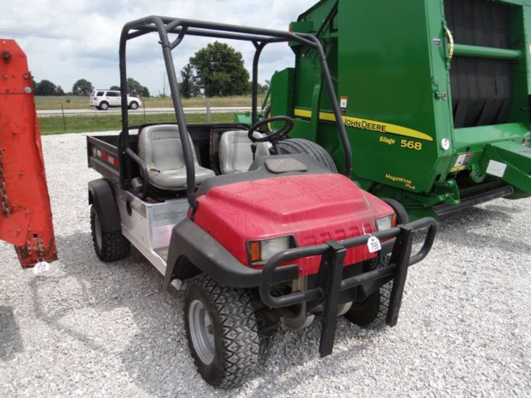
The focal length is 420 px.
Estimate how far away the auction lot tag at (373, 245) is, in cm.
201.2
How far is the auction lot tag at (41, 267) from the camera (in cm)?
246.9
